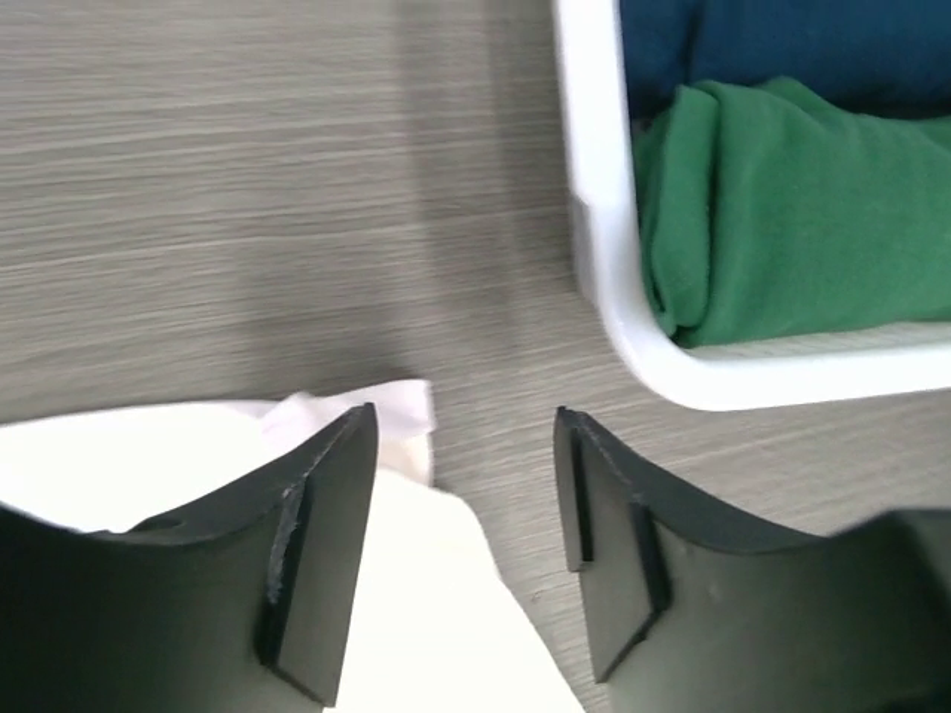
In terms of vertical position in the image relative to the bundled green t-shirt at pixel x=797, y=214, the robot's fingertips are further down.
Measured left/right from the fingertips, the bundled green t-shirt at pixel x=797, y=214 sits 0.097 m right.
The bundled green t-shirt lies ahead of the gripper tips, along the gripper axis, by 0.060 m.
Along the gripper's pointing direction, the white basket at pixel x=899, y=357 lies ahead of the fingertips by 0.034 m.
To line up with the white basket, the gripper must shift right.
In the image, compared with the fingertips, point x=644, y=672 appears lower.
